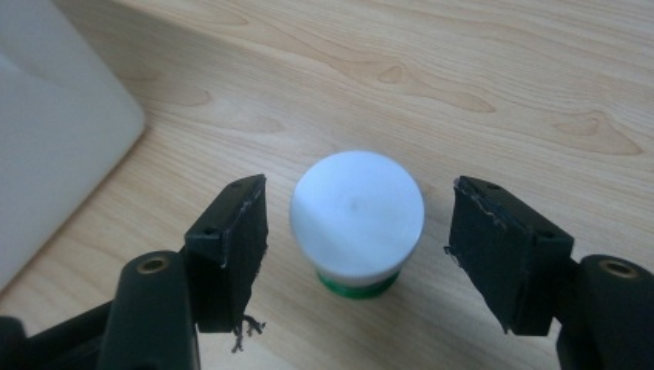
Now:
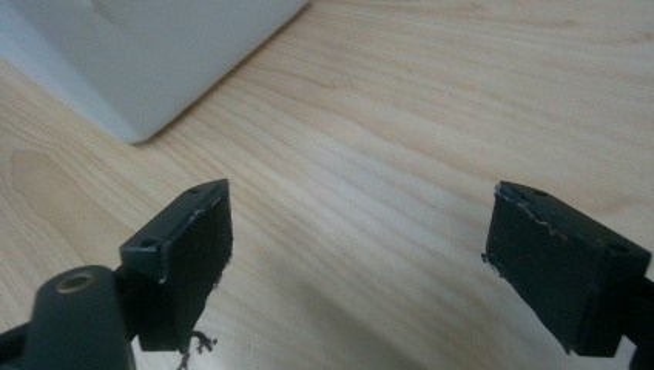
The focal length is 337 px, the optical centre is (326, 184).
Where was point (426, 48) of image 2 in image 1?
[275, 221]
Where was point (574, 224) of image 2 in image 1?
on the gripper
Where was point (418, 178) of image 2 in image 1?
out of view
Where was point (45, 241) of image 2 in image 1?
out of view
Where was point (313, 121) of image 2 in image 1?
hidden
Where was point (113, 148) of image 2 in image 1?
out of view
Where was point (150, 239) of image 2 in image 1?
on the gripper
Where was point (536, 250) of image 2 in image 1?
on the gripper
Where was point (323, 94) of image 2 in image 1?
hidden
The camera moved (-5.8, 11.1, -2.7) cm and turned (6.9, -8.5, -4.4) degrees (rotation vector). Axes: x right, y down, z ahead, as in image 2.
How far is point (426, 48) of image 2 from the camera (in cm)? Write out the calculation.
Same point in image 1: (275, 221)
Lens distortion: small
Corrected for the turn = (275, 221) rotated by (-6.9, 8.5, 4.4) degrees = (321, 260)
Shift in y = 260 − 48 = 212 px
Pixels from centre = 260 − 184 = 76 px
Depth = (focal length × move down − pixels from centre × move ahead) / shift = (337 × 11.1 − 76 × (-2.7)) / 212 = (3740.7 − (-205.2)) / 212 = 3945.9 / 212 = 18.6 cm
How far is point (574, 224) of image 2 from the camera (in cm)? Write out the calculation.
Same point in image 1: it moves with the camera, so can't triangulate
Estimated depth ≈ 6.7 cm
